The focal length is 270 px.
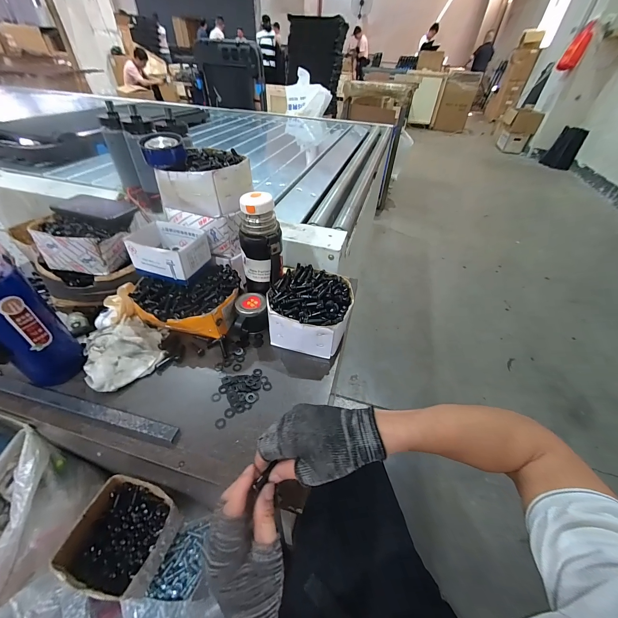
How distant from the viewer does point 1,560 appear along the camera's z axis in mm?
436

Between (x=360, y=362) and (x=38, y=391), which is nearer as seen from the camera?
(x=38, y=391)

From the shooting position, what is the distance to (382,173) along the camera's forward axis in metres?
2.18

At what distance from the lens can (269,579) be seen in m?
0.27

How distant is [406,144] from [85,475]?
2.92 meters

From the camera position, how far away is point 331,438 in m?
0.28

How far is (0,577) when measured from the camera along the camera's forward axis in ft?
1.43

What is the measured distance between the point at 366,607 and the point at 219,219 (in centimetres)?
66.9

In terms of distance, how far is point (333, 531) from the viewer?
18.24 inches

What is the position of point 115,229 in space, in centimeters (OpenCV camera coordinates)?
(-37.9, -15.6, 53.4)

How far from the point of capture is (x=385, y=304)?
1704 millimetres

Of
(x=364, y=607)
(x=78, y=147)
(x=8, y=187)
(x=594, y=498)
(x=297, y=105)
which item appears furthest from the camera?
(x=297, y=105)

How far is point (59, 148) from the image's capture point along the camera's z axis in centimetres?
100.6

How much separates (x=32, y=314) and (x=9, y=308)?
2.8 cm

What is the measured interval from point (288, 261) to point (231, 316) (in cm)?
24.5

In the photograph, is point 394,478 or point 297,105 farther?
point 297,105

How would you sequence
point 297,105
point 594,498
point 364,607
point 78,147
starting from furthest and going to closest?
point 297,105
point 78,147
point 364,607
point 594,498

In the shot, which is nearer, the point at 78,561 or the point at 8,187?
the point at 78,561

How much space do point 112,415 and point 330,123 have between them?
2158mm

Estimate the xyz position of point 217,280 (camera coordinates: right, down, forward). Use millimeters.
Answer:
(-173, -53, 518)

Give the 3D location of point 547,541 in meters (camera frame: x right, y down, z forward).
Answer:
(0.207, 0.202, 0.238)

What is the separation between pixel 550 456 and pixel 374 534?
31.8cm

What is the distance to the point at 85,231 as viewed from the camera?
52.2 cm
